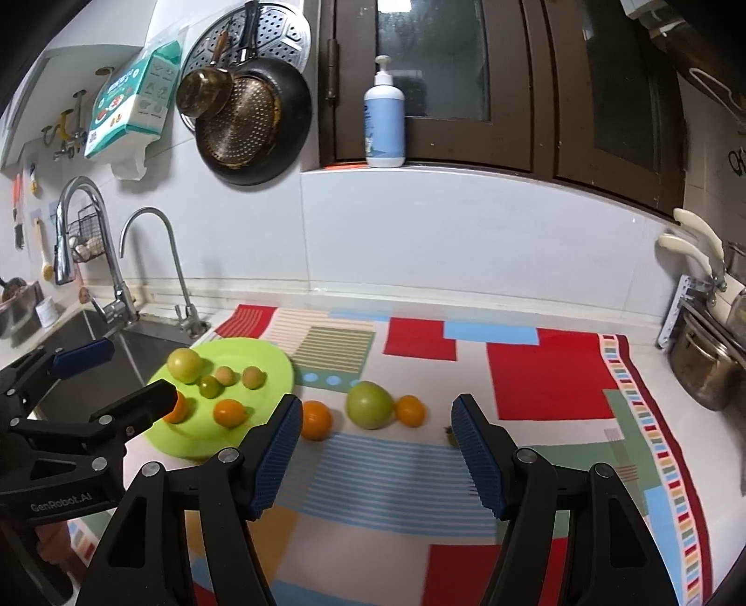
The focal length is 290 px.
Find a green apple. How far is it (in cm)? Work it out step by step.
Location: (369, 402)
Edges: (351, 388), (386, 423)
Size in pixels = √((386 - 351)² + (423 - 388)²) = 49 px
Physical size ≈ 5.0 cm
Depth = focal length × physical size / size in pixels = 290 × 5.0 / 49 = 29.6 cm
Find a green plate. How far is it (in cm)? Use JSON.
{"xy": [198, 438], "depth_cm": 25.4}
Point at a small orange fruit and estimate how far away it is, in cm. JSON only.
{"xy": [317, 417], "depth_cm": 26.7}
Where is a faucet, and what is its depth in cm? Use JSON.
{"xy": [190, 322], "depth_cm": 45.9}
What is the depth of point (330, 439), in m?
0.28
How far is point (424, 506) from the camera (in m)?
0.21
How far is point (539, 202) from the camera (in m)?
0.35
